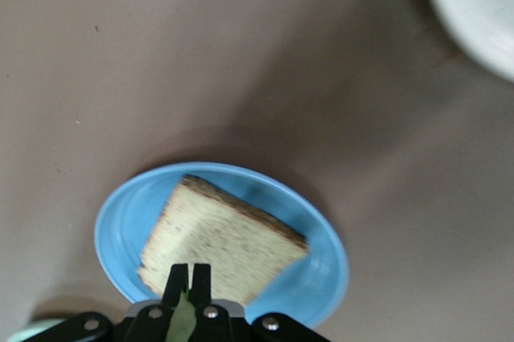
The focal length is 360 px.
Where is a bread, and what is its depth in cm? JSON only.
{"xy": [206, 225], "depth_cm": 26.2}
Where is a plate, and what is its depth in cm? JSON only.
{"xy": [306, 291], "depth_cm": 29.2}
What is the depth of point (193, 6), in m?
0.21
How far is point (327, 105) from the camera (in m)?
0.22
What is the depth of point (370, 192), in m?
0.25
